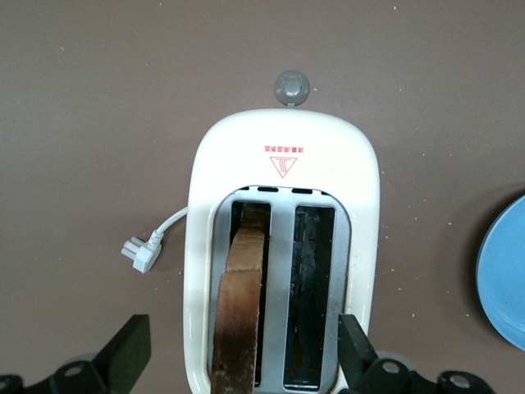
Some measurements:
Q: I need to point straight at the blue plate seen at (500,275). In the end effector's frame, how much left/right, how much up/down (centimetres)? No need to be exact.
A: 28 cm to the right and 4 cm down
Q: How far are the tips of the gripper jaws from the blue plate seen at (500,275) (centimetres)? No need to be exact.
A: 34 cm
